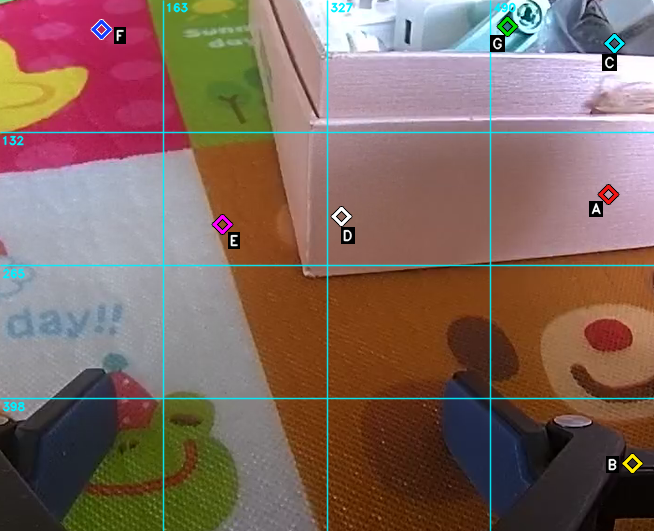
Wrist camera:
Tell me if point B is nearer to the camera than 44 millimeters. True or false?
false
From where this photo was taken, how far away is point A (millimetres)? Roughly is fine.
~200 millimeters
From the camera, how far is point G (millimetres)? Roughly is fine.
~259 millimeters
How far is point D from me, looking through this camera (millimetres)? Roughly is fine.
~188 millimeters
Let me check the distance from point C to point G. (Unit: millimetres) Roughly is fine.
~47 millimeters
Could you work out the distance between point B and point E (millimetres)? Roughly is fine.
~155 millimeters
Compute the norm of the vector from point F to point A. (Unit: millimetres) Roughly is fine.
~272 millimeters
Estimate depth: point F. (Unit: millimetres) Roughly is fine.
~344 millimeters
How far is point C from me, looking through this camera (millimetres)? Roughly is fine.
~260 millimeters
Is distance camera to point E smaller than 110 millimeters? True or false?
false
